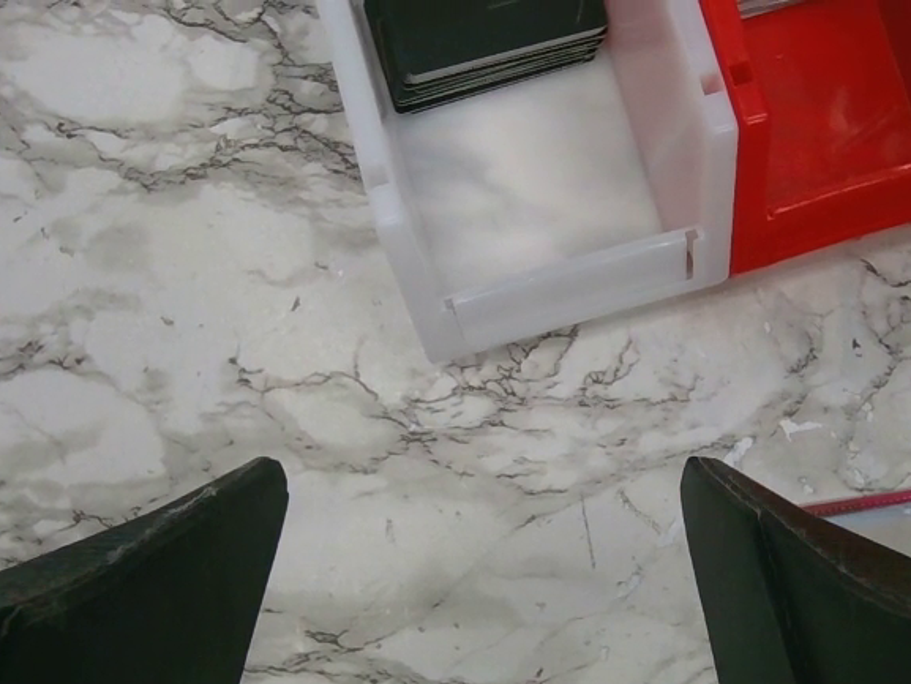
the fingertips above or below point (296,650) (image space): above
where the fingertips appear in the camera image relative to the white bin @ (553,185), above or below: below
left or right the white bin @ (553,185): right
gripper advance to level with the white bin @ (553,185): 0.173 meters
